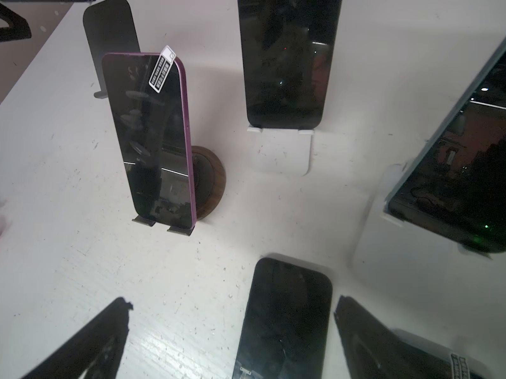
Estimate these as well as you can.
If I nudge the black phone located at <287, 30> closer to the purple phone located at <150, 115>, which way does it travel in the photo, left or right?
left
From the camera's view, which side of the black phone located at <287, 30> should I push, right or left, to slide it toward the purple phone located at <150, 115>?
right
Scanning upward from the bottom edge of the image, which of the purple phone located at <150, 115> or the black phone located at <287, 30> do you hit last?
the black phone
